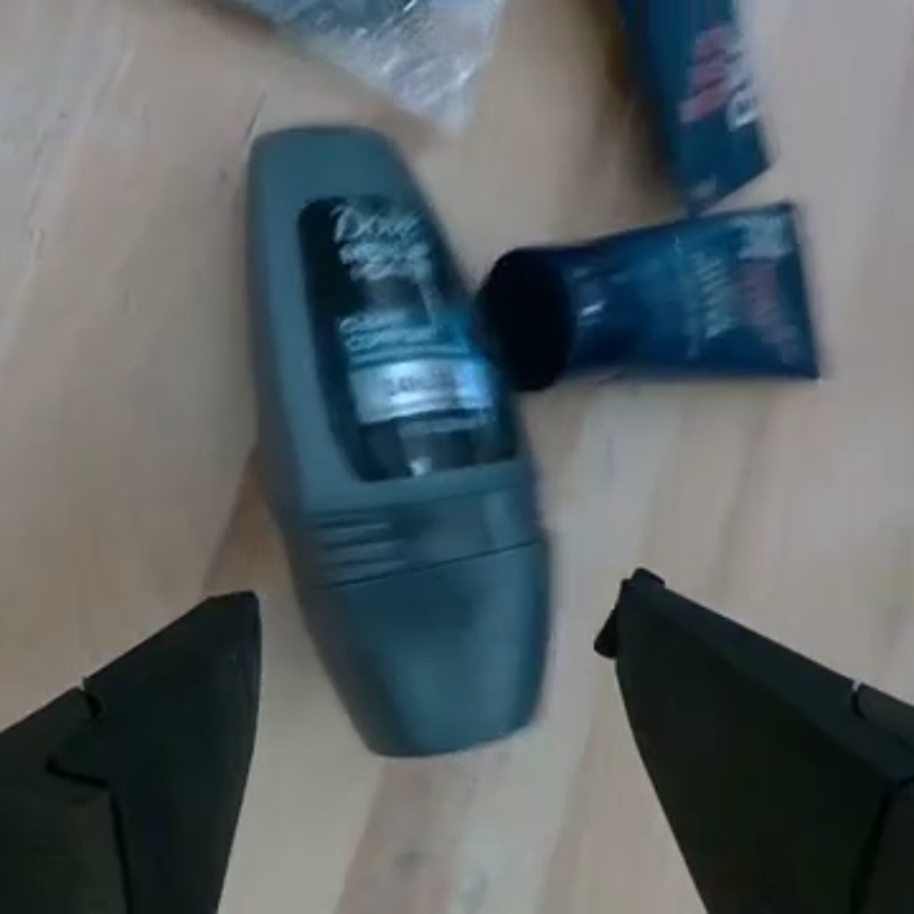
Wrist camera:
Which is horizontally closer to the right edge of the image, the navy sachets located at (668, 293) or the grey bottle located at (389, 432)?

the navy sachets

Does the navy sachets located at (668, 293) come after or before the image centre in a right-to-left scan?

before

